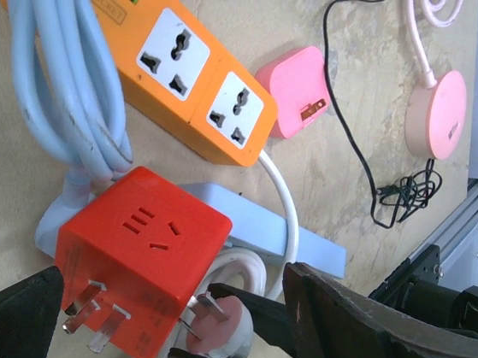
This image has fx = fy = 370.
Operator: Suppose a laser rangefinder on the camera measures both. Which reflection returns sooner, the red cube socket or the pink adapter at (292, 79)?
[1] the pink adapter
[2] the red cube socket
Robot: 2
Operator: To crop away whatever lies beyond the pale blue power strip, on the side opposite the red cube socket, which edge of the image would you trim, right or left?
[1] right
[2] left
Robot: 1
Operator: For a time-of-flight sensor at the lens, would the red cube socket or the pink adapter return its echo earlier? Choose the red cube socket or the pink adapter.
[1] the red cube socket
[2] the pink adapter
Robot: 1
Operator: If I tell a helper to swap the red cube socket with the pink adapter, in which direction would they carry the red cube socket across the image, right or left?
[1] left
[2] right
Robot: 2
